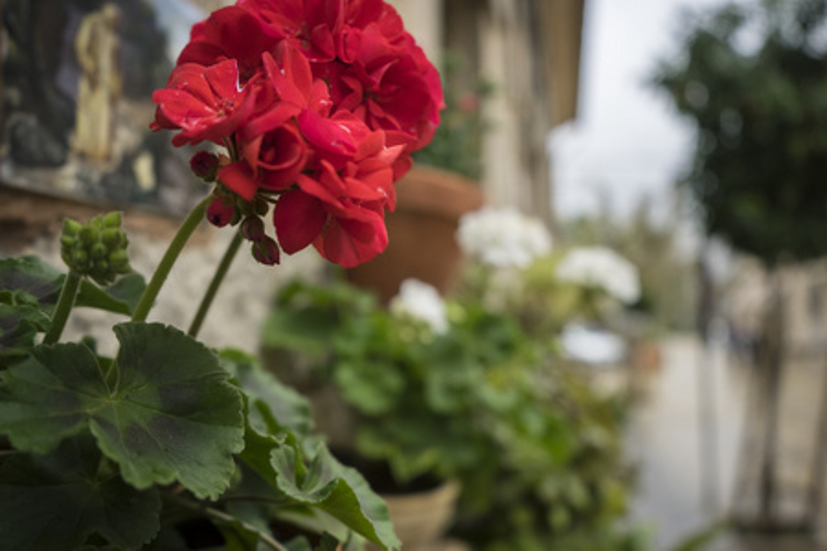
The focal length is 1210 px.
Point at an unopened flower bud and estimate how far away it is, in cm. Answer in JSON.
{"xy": [96, 248], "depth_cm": 38.7}
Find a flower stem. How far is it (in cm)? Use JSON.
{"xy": [169, 259], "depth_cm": 40.3}
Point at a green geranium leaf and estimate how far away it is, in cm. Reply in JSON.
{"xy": [267, 395], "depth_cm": 52.6}
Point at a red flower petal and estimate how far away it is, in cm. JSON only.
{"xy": [298, 219], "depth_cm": 37.5}
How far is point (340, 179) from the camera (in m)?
0.373
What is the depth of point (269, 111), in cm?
36.5
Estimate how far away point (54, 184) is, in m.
0.600
